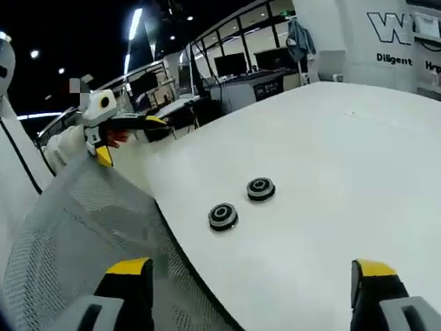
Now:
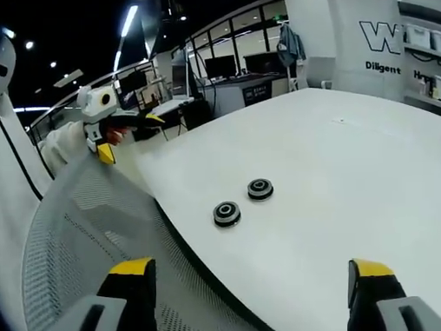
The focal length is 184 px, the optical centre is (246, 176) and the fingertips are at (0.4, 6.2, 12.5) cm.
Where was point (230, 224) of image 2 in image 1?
[226, 228]
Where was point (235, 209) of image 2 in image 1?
[232, 212]
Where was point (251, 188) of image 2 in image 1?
[250, 189]
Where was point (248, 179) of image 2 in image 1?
[248, 179]
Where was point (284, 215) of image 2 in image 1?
[285, 216]
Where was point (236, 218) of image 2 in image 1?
[233, 221]
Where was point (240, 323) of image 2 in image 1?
out of view
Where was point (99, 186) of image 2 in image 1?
[97, 187]
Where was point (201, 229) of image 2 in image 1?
[196, 233]
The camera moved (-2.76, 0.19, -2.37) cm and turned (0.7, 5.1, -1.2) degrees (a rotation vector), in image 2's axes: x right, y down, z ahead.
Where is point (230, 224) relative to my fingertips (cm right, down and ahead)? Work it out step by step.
Same point in image 1: (226, 228)
Lens distortion: small
Corrected for the turn = (226, 228) rotated by (-0.7, -5.1, 1.2) degrees = (208, 231)
Disparity in x = 208 - 230 = -22 px
Pixels from centre = 208 - 246 = -38 px
Depth = (focal length * move right - pixels from centre * move ahead) / disparity = (184 * (-2.76) - (-38) * (-2.37)) / (-22) = (-507.84 - 90.06) / (-22) = -597.9 / (-22) = 27.2 cm
Right of the camera ≈ -2.4 cm
Down from the camera ≈ 7.3 cm
From the fingertips = (right, down, depth) - fingertips = (-2.4, 7.3, 27.2) - (0.4, 6.2, 12.5) = (-2.8, 1.1, 14.7) cm
Is that point where the fingertips would close? no
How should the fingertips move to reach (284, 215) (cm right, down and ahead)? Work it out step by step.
Same point in image 1: (285, 216)
Lens distortion: small
Corrected for the turn = (285, 216) rotated by (-0.7, -5.1, 1.2) degrees = (267, 218)
Disparity in x = 267 - 284 = -17 px
Pixels from centre = 267 - 246 = 21 px
Depth = (focal length * move right - pixels from centre * move ahead) / disparity = (184 * (-2.76) - 21 * (-2.37)) / (-17) = (-507.84 - (-49.77)) / (-17) = -458.07 / (-17) = 26.9 cm
Right of the camera ≈ 5.7 cm
Down from the camera ≈ 5.9 cm
From the fingertips = (right, down, depth) - fingertips = (5.7, 5.9, 26.9) - (0.4, 6.2, 12.5) = (5.3, -0.3, 14.4) cm
Is that point where the fingertips would close? no
